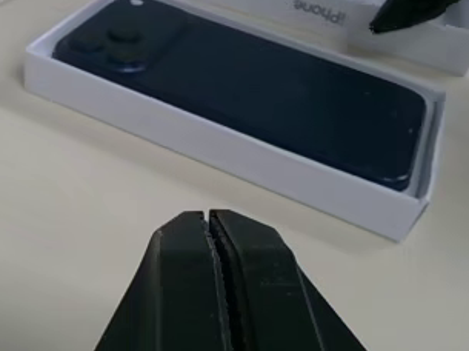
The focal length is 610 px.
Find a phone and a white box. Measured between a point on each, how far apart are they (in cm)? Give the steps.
Phone: at (153, 60), depth ≈ 26.3 cm
White box: at (360, 202), depth ≈ 23.3 cm
Offset in the image plane ≈ 10.0 cm
Depth offset = 26.3 − 23.3 = 3.0 cm
Total distance = √(offset in the image plane² + depth offset²) = √(10.0² + 3.0²) = 10.4 cm
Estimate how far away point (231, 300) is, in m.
0.071
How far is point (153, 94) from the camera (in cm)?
25.0
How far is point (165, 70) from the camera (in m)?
0.260
